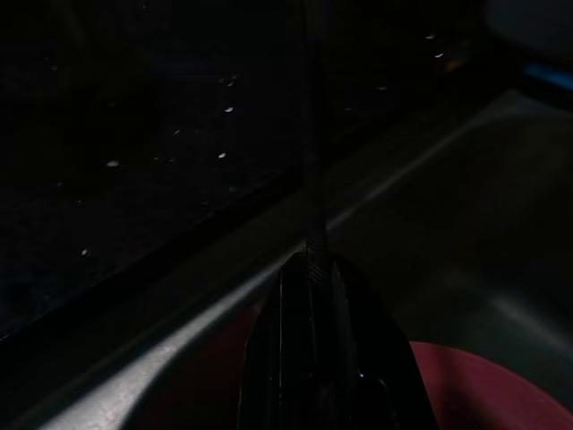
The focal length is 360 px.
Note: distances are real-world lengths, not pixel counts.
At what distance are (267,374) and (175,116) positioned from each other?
0.462ft

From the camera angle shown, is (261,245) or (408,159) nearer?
(261,245)

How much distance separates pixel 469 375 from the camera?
0.757 feet

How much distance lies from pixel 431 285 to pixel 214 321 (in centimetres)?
24.0

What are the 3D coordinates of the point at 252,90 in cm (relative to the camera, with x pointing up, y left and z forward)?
(6.5, 1.8, 19.3)

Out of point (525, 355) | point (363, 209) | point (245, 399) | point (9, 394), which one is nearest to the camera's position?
point (245, 399)

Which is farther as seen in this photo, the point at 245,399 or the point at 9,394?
the point at 9,394

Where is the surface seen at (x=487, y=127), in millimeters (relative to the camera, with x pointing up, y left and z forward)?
(54, -132, 232)

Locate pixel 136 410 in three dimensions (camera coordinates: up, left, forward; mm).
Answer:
(-68, 51, 121)

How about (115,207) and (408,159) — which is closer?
(115,207)

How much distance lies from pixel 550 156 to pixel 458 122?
0.072m

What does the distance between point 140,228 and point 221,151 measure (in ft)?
0.160

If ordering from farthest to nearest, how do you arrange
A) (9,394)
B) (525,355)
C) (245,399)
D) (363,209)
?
1. (525,355)
2. (363,209)
3. (9,394)
4. (245,399)

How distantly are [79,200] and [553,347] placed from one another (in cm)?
36.4

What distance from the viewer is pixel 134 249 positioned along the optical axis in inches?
5.21

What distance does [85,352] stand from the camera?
12.1 centimetres

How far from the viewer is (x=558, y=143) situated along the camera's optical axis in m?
0.233

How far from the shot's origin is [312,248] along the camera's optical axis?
109mm

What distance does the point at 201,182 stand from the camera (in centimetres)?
15.0

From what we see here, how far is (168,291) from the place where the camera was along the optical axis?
0.135m

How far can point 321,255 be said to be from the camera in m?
0.102

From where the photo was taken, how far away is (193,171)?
5.98 inches

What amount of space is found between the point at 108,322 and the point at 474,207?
9.84 inches
